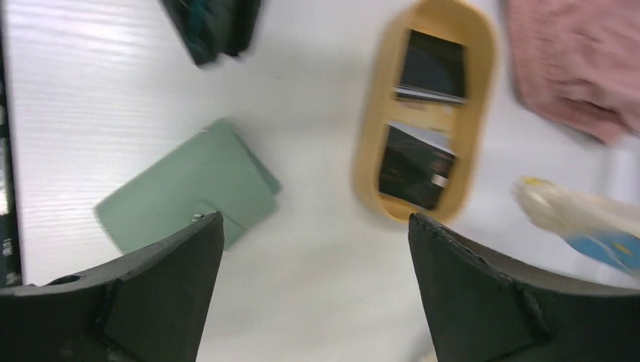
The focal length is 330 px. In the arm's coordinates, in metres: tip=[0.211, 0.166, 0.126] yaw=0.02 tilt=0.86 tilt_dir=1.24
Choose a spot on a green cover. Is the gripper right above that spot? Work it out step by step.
Green cover: at (210, 179)
Spot straight below the gripper: (266, 193)
Offset right in the image ≈ -0.040 m
Offset up in the image ≈ 0.012 m
Image right, in the arm's axes = (cos(yaw), sin(yaw)) = (cos(0.02), sin(0.02)) = (1.000, 0.020)
Image up, in the arm's axes = (-sin(yaw), cos(yaw)) = (-0.020, 1.000)
Move = offset right · image right + offset up · image up = -0.040 · (1.000, 0.020) + 0.012 · (-0.020, 1.000) = (-0.040, 0.011) m
New position = tip + move = (0.211, 0.166) + (-0.040, 0.011) = (0.171, 0.177) m
Length of the move = √((-0.040)² + 0.011²) = 0.041 m
Lined up (within 0.02 m)? 0.041 ≥ 0.02, so no
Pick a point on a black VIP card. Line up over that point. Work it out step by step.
Black VIP card: at (419, 160)
Spot straight below the gripper: (266, 193)
Offset right in the image ≈ 0.136 m
Offset up in the image ≈ 0.022 m
Image right, in the arm's axes = (cos(yaw), sin(yaw)) = (cos(0.02), sin(0.02)) = (1.000, 0.020)
Image up, in the arm's axes = (-sin(yaw), cos(yaw)) = (-0.020, 1.000)
Move = offset right · image right + offset up · image up = 0.136 · (1.000, 0.020) + 0.022 · (-0.020, 1.000) = (0.136, 0.025) m
New position = tip + move = (0.211, 0.166) + (0.136, 0.025) = (0.347, 0.191) m
Length of the move = √(0.136² + 0.025²) = 0.138 m
Already lined up (within 0.02 m)? 0.138 ≥ 0.02, so no
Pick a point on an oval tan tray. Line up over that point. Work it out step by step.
Oval tan tray: at (447, 19)
Spot straight below the gripper: (266, 193)
Offset right in the image ≈ 0.166 m
Offset up in the image ≈ 0.149 m
Image right, in the arm's axes = (cos(yaw), sin(yaw)) = (cos(0.02), sin(0.02)) = (1.000, 0.020)
Image up, in the arm's axes = (-sin(yaw), cos(yaw)) = (-0.020, 1.000)
Move = offset right · image right + offset up · image up = 0.166 · (1.000, 0.020) + 0.149 · (-0.020, 1.000) = (0.163, 0.152) m
New position = tip + move = (0.211, 0.166) + (0.163, 0.152) = (0.374, 0.318) m
Length of the move = √(0.163² + 0.152²) = 0.223 m
Already lined up (within 0.02 m)? 0.223 ≥ 0.02, so no
